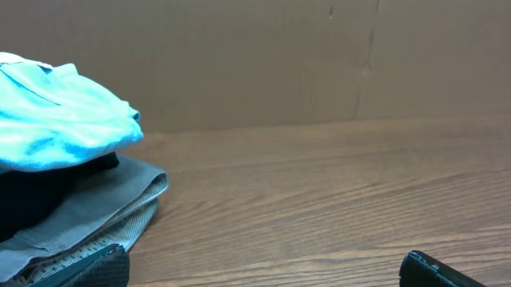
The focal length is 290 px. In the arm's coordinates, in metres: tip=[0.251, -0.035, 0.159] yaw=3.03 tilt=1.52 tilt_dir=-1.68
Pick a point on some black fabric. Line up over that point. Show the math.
Black fabric: pixel (23, 194)
Where the gripper would land: below the picture
Error right in the picture ≈ -0.188 m
Error up in the picture ≈ 0.113 m
Picture right, in the arm's axes = (cos(yaw), sin(yaw)) = (cos(3.03), sin(3.03)) = (-0.994, 0.111)
Picture up, in the arm's axes = (-sin(yaw), cos(yaw)) = (-0.111, -0.994)
Move = error right × picture right + error up × picture up = -0.188 × (-0.994, 0.111) + 0.113 × (-0.111, -0.994) = (0.174, -0.133) m
Goal = tip + move = (0.251, -0.035) + (0.174, -0.133) = (0.425, -0.168) m
Length of the move = √(0.174² + (-0.133)²) = 0.219 m
Already lined up (within 0.02 m)? 0.219 ≥ 0.02, so no
